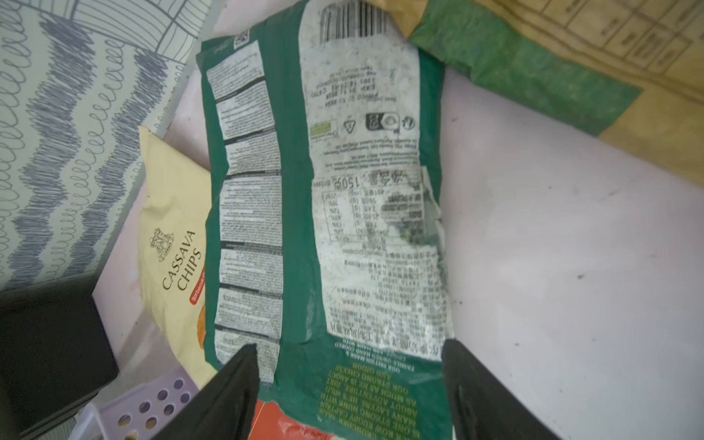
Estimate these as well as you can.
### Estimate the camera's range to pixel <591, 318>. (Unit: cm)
In camera coordinates, pixel <591, 318> has a depth of 11.6 cm.

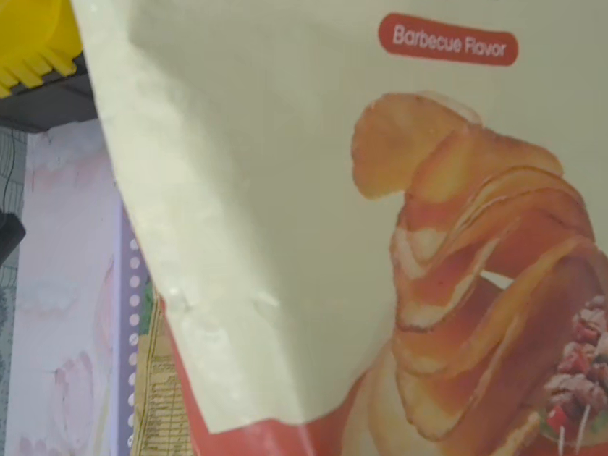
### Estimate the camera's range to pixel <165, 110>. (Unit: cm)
In camera coordinates, pixel <165, 110> has a depth of 9.1 cm.

